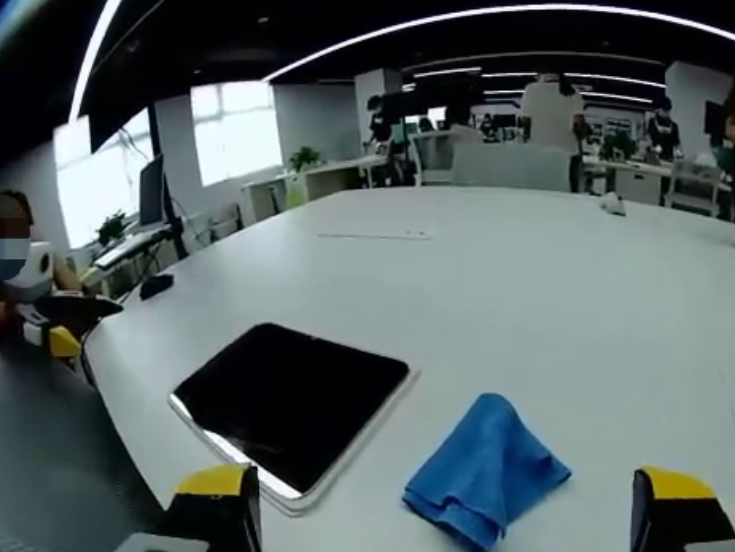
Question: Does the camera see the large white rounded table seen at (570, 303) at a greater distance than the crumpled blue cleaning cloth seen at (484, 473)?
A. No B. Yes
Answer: B

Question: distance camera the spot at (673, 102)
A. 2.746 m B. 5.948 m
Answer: A

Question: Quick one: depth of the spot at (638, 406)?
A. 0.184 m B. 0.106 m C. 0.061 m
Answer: A

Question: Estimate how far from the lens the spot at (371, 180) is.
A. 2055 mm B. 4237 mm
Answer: B

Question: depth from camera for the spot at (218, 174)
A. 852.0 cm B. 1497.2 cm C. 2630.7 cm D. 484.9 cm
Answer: D

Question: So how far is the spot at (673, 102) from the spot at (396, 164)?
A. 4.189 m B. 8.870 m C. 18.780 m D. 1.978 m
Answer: A

